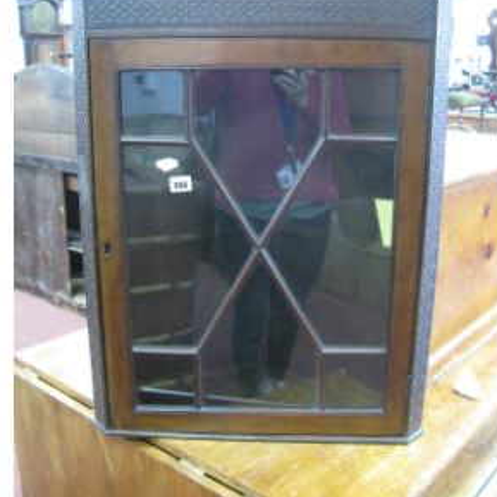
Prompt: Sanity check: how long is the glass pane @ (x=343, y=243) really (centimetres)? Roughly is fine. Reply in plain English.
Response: Along its longest axis, the glass pane @ (x=343, y=243) measures 34 centimeters.

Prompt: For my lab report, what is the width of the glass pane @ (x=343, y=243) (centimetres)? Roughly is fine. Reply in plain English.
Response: The estimated width of the glass pane @ (x=343, y=243) is 21 centimeters.

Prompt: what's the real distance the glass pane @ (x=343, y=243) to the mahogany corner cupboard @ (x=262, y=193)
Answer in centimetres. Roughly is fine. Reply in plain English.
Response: The estimated distance from the mahogany corner cupboard @ (x=262, y=193) to the glass pane @ (x=343, y=243) is 16 centimeters.

